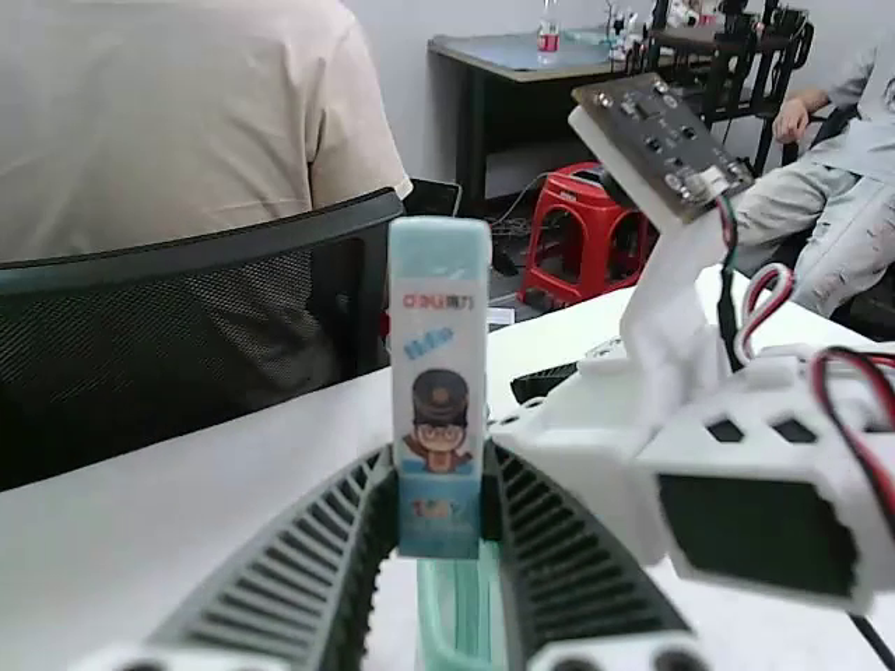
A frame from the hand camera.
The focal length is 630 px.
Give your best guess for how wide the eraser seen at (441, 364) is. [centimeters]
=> Measured across, the eraser seen at (441, 364) comes to 1.8 centimeters.
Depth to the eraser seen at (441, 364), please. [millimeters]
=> The eraser seen at (441, 364) appears at a camera distance of 120 millimeters.
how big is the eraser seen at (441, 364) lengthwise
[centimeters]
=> The longest side of the eraser seen at (441, 364) is approximately 6.7 centimeters.
